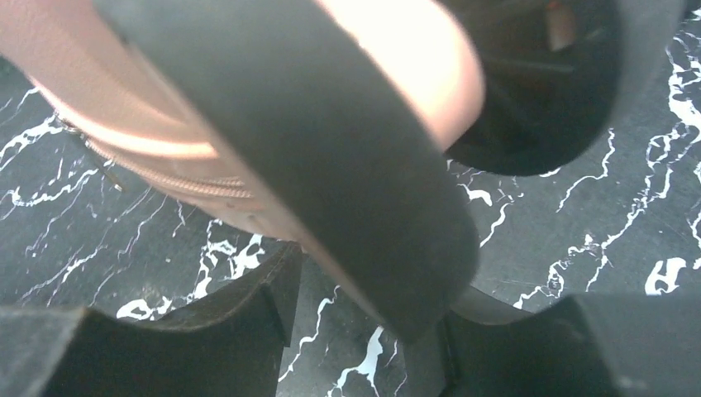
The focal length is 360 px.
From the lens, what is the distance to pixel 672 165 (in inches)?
8.81

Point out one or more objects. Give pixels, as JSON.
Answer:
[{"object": "fat black rubbery wheel", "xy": [331, 165]}]

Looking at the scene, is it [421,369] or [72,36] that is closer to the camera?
[72,36]

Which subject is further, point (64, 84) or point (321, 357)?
point (321, 357)

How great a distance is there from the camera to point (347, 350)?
0.202 metres

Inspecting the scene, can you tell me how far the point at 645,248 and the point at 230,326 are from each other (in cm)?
23.8

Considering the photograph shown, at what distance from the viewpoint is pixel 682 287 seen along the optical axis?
19.6cm

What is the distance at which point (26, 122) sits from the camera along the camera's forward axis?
29.5 cm

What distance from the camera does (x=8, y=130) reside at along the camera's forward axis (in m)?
0.294

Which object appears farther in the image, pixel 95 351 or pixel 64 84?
pixel 64 84

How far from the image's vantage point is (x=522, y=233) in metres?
0.217

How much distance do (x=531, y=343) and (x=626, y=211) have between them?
0.739 ft

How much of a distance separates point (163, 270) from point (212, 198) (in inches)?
5.48

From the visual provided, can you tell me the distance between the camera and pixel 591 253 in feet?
0.683

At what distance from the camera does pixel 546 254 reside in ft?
0.692

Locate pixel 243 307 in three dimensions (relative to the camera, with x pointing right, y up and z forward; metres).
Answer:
(-0.024, -0.023, 0.078)

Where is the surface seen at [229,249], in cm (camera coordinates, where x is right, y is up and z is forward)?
(-7.9, -3.1, 23.3)

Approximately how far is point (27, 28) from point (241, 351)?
79mm
